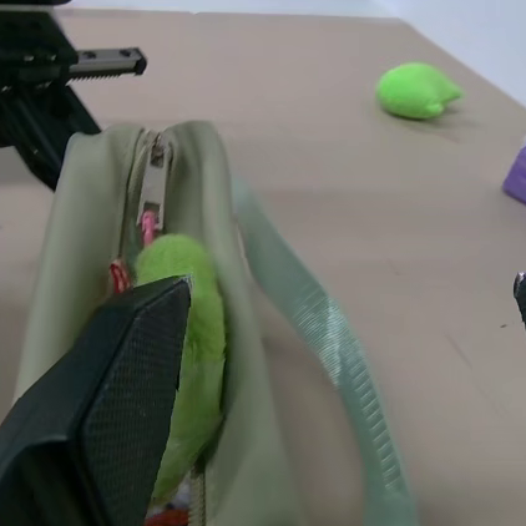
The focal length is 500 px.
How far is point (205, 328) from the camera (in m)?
0.123
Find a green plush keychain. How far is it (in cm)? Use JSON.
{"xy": [416, 91], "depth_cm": 56.4}
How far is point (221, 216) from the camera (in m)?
0.162
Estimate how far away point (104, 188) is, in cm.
15.6
